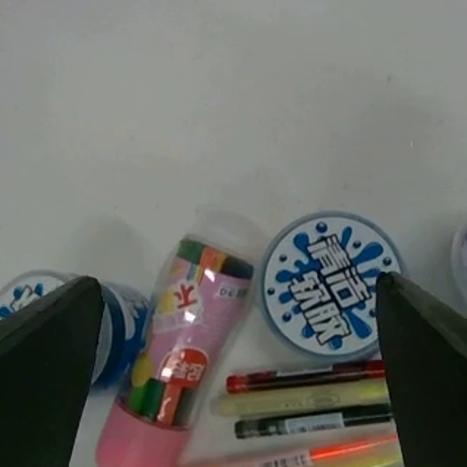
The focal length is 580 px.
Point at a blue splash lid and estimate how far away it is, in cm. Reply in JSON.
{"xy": [322, 266], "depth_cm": 24.6}
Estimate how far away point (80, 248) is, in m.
0.36
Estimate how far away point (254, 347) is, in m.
0.32
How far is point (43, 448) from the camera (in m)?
0.11
